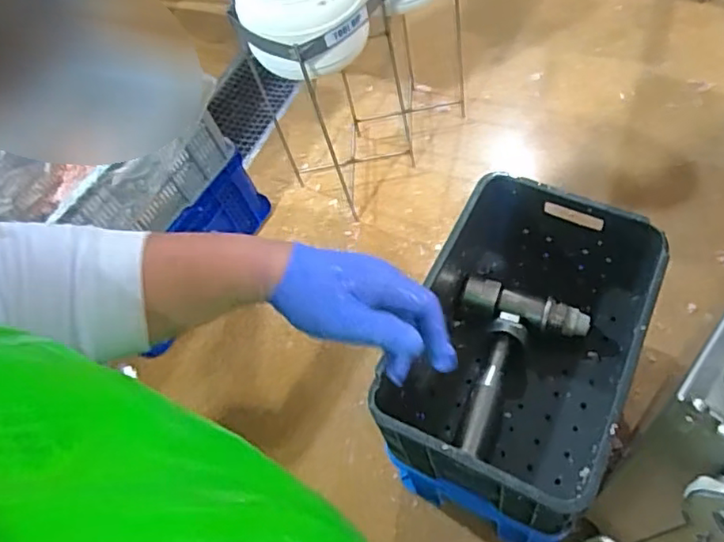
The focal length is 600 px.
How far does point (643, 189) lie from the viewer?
1.579m

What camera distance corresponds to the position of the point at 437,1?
176.7cm

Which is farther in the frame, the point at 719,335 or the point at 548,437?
the point at 548,437

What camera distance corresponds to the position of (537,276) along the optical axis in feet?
4.175

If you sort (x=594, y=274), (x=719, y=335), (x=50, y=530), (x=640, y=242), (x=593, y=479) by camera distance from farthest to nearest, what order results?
1. (x=594, y=274)
2. (x=640, y=242)
3. (x=593, y=479)
4. (x=719, y=335)
5. (x=50, y=530)

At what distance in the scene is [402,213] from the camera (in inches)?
66.25

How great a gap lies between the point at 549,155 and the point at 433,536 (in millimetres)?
1046

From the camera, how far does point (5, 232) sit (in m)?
0.429

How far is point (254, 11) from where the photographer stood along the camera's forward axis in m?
1.200

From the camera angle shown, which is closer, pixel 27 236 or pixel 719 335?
pixel 27 236

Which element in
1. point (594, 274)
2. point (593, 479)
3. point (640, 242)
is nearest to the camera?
point (593, 479)

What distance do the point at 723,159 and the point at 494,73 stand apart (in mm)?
737

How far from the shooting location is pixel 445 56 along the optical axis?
6.354ft

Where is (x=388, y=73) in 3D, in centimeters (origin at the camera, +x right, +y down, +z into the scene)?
(9.8, -68.0, 200.2)

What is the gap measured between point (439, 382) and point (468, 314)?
5.68 inches

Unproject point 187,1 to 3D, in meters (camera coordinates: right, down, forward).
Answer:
(-0.644, -1.025, 2.282)

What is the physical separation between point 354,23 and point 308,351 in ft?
2.538

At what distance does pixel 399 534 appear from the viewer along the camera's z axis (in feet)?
4.294

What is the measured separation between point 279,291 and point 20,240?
0.169 m

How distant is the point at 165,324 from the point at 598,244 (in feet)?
2.944

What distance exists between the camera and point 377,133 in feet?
6.098

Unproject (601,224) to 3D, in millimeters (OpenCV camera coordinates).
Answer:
(451, -87, 1073)

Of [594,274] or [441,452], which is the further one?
[594,274]
